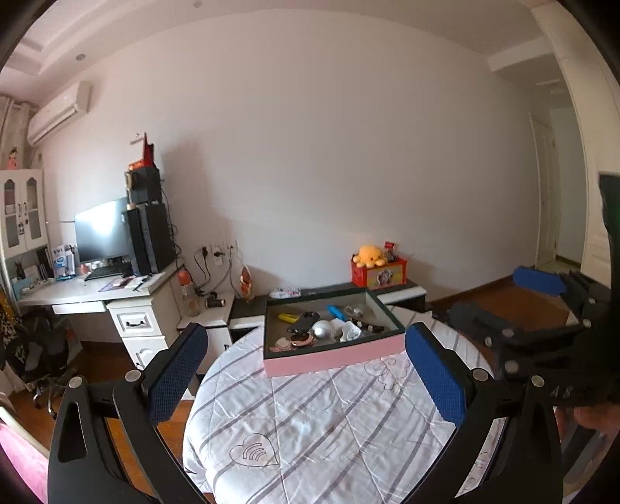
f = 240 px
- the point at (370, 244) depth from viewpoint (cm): 159
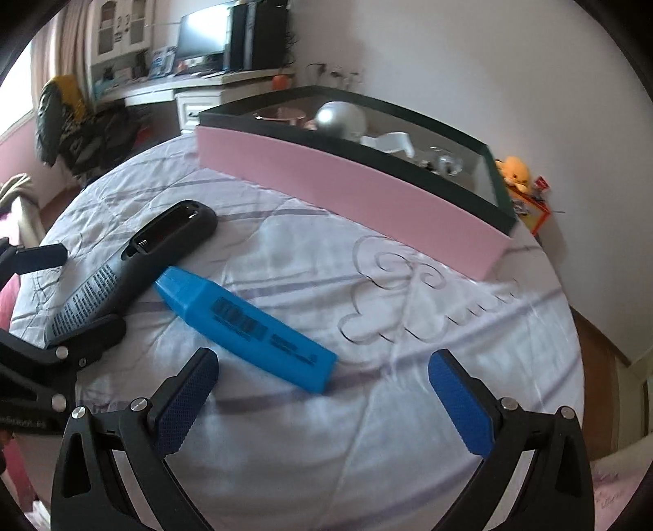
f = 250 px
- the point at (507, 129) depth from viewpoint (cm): 76
